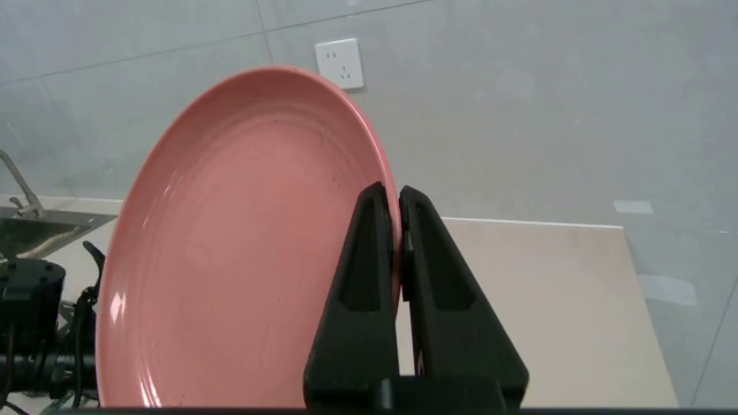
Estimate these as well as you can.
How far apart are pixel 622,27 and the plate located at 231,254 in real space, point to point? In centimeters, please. 58.5
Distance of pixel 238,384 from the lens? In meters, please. 0.151
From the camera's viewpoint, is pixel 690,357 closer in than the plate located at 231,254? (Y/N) N
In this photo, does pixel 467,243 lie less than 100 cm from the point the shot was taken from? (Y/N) Y
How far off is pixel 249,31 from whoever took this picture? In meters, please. 0.711
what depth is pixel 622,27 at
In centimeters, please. 49.6
